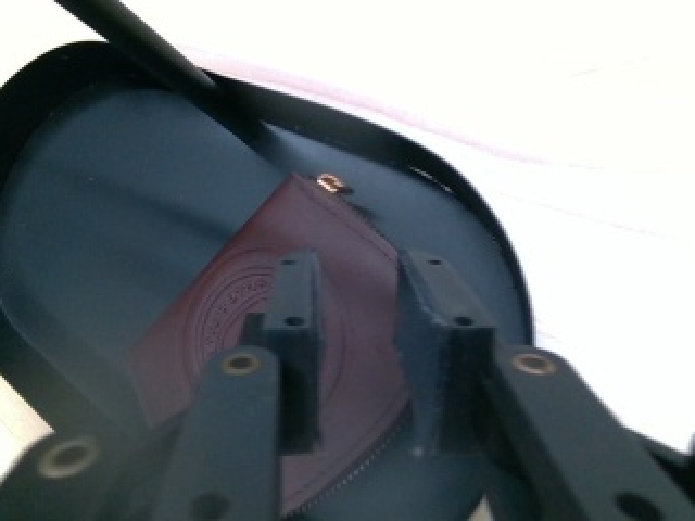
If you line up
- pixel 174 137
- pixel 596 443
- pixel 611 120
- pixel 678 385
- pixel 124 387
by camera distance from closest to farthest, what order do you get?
pixel 596 443 → pixel 678 385 → pixel 611 120 → pixel 124 387 → pixel 174 137

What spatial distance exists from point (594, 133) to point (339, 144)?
0.09 metres

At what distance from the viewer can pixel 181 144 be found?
222mm

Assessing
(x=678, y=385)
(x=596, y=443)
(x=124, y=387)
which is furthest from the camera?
(x=124, y=387)

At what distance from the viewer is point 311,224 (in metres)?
0.15

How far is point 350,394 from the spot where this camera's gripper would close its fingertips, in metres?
0.05

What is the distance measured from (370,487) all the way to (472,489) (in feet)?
0.11

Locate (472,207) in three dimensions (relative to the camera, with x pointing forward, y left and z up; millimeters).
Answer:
(164, -42, 18)

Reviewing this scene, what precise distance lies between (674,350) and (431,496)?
0.272 ft

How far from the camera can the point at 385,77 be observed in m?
0.20

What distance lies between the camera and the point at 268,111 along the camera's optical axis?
191 mm

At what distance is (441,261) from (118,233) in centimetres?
17.9

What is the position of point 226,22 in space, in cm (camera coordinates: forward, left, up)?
(23.6, 6.2, 12.1)

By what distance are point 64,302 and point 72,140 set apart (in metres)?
0.09

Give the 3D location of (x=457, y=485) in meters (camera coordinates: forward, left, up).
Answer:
(0.147, -0.033, -0.069)

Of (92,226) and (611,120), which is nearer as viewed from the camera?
(611,120)

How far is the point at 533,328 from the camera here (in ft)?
0.49

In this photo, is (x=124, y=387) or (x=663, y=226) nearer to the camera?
(x=663, y=226)

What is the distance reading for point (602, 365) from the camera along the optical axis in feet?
0.48

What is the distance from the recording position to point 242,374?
6.9cm

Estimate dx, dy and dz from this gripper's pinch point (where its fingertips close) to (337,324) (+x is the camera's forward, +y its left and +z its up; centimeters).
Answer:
(3.0, 0.4, -1.3)

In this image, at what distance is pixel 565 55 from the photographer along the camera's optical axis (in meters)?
0.17

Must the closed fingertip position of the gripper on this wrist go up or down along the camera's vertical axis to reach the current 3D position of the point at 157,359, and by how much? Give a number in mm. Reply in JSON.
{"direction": "down", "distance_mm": 29}

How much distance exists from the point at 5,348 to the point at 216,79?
0.17m

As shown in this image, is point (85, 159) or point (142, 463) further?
point (85, 159)

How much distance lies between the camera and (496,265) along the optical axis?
0.16 metres

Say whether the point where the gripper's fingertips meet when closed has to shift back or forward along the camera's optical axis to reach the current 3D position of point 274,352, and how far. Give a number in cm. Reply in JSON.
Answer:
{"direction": "back", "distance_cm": 3.8}
